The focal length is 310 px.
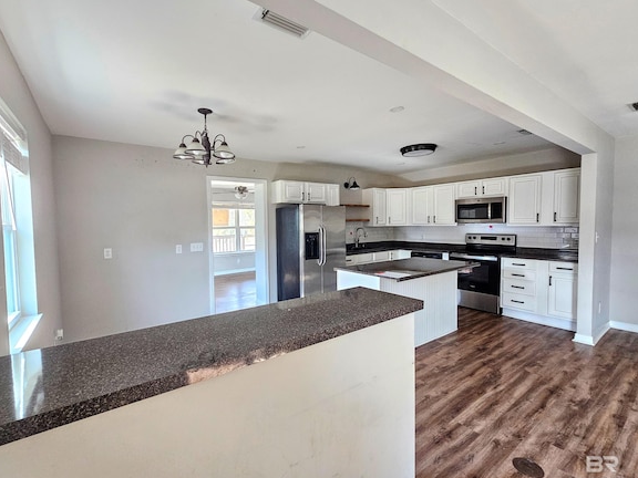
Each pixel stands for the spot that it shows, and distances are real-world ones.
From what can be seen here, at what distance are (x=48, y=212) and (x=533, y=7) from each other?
4.07 meters

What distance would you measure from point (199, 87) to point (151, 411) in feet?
7.48

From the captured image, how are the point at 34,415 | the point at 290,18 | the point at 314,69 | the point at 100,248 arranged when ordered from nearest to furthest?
1. the point at 34,415
2. the point at 290,18
3. the point at 314,69
4. the point at 100,248

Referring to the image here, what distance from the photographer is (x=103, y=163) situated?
3618mm

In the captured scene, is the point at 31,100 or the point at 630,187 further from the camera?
the point at 630,187

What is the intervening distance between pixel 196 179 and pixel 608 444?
4.68 meters

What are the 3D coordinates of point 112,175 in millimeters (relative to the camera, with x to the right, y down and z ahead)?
(-2520, -775, 3672)

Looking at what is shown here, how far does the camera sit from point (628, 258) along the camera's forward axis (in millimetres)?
4013

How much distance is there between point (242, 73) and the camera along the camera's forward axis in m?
2.13

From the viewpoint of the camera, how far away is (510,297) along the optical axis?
4.61 metres

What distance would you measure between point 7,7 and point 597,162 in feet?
16.5

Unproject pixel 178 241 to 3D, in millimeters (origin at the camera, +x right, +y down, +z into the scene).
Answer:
(-1917, 37, 4151)

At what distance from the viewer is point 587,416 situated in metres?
2.33

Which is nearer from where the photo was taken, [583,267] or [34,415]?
[34,415]

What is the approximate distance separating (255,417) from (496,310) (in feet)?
15.6

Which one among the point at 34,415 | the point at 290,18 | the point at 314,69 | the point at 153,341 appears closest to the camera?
the point at 34,415

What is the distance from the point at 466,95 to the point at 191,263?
12.3 ft

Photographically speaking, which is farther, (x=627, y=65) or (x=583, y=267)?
(x=583, y=267)

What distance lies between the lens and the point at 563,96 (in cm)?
273

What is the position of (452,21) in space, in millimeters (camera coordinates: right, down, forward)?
(683, -1122, 1636)

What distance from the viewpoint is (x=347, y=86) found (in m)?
2.41

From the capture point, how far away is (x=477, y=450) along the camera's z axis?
6.52 feet

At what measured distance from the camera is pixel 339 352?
1.11 metres
